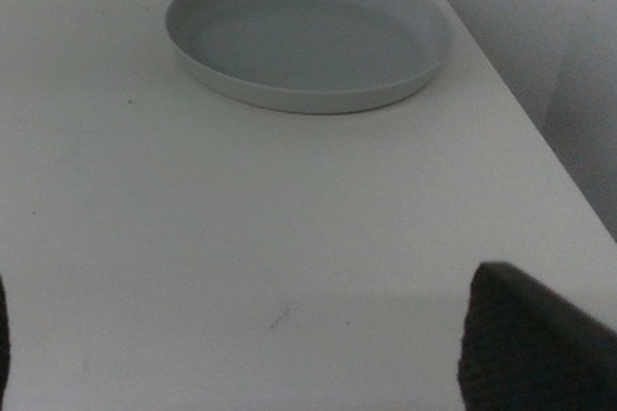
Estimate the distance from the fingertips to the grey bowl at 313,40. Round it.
0.41 m.
